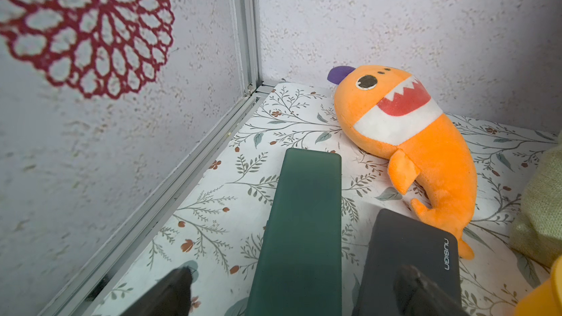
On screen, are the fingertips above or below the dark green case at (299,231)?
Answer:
Below.
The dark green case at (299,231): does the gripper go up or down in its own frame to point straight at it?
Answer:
down
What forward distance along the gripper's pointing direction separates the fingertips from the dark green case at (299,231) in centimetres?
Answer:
8.5
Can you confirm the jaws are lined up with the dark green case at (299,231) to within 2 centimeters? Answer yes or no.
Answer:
No.
